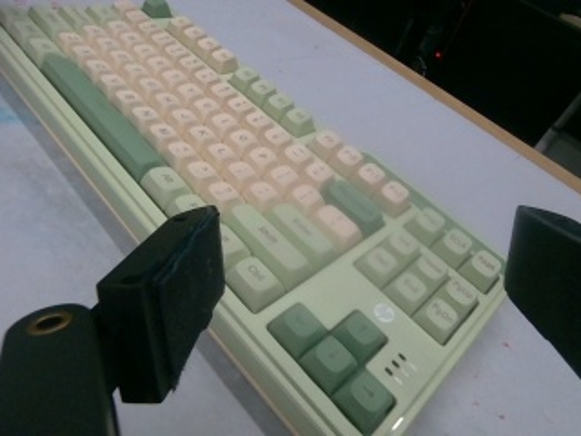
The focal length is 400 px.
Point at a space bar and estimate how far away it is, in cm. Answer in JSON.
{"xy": [137, 157], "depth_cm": 20.3}
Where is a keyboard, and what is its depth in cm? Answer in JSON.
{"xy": [364, 295], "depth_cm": 18.9}
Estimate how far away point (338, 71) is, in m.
0.442
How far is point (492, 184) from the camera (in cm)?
36.5
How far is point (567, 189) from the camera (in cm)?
40.7
